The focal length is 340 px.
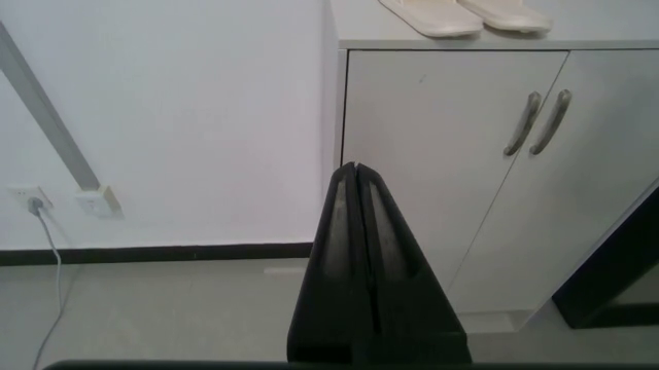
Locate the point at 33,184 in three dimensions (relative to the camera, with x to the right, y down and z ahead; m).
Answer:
(-0.745, -0.014, 0.849)

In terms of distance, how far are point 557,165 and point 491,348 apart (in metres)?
0.68

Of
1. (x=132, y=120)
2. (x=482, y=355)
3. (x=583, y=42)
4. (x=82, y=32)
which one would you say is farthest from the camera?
(x=482, y=355)

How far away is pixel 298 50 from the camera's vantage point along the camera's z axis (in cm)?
67.6

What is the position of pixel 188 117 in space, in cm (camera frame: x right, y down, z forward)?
(-30.9, -16.4, 75.8)

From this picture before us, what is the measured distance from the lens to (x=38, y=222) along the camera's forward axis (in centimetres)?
93.6

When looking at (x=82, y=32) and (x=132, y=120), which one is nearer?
(x=82, y=32)

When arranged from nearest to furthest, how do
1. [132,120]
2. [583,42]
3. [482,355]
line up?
[583,42]
[132,120]
[482,355]

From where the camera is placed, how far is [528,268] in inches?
29.15

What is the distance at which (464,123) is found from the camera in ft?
1.52

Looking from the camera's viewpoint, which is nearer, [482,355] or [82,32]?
[82,32]

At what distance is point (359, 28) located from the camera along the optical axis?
1.290ft

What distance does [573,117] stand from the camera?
475 millimetres

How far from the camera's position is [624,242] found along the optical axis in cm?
79.3

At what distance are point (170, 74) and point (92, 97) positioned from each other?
0.18 m

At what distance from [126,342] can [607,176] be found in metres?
1.18

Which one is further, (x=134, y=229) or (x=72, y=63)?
(x=134, y=229)

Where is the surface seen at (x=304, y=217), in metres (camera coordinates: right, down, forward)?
(-0.063, 0.082, 0.997)

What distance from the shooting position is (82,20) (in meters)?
0.62

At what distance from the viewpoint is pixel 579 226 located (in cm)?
64.8

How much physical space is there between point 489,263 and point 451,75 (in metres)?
0.47

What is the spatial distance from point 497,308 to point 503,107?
24.63 inches

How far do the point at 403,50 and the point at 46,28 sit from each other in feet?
2.21
